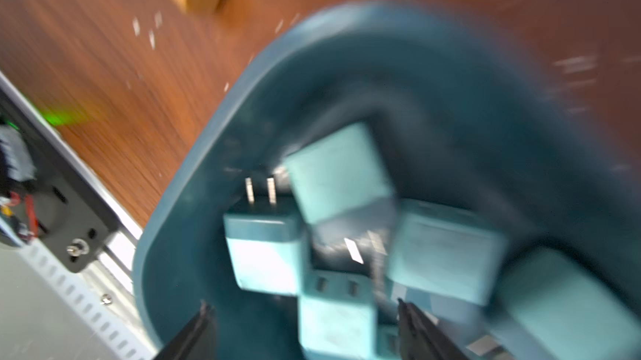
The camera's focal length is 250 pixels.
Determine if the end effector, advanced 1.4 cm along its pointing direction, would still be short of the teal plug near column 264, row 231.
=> Yep
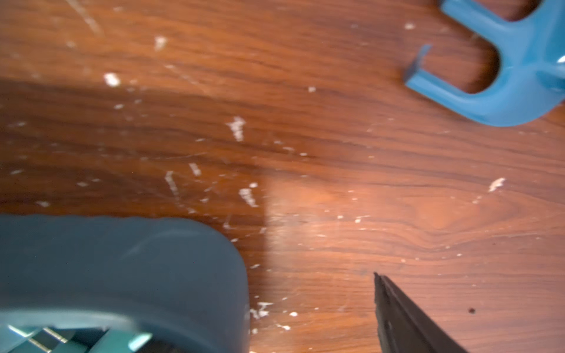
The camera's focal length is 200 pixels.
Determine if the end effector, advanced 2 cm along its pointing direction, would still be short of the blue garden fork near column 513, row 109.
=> Yep
